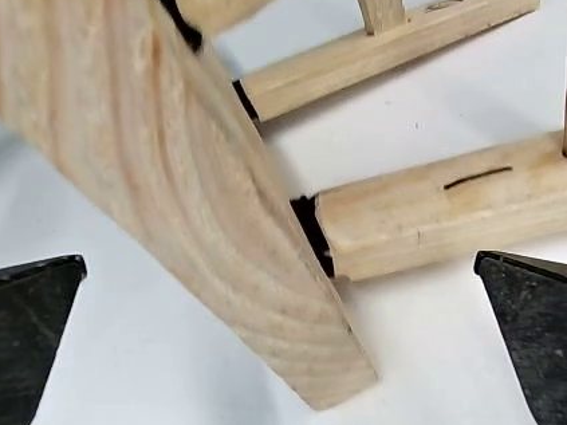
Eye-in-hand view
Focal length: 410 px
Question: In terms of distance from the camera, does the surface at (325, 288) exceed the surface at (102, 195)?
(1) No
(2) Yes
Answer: (2) Yes

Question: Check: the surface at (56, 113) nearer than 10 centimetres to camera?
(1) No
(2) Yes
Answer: (2) Yes

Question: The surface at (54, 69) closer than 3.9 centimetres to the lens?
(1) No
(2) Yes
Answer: (1) No

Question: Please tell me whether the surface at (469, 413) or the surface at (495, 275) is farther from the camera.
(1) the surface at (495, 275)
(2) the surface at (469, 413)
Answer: (2) the surface at (469, 413)

